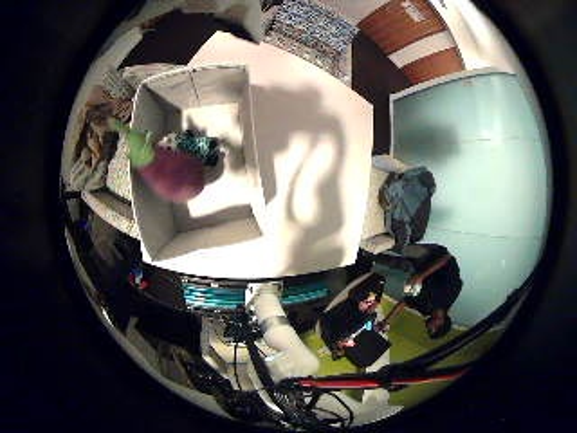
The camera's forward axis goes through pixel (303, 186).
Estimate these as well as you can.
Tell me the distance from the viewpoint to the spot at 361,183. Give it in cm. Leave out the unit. 55.9
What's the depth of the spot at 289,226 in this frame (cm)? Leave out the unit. 40.4
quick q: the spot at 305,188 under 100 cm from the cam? Yes.
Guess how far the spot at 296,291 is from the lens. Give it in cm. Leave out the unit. 46.1
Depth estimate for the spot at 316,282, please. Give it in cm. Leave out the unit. 50.6
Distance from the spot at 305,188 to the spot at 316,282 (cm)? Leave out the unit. 42.6
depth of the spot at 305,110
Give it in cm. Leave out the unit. 42.8
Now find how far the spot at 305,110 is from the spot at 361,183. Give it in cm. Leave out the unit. 37.0
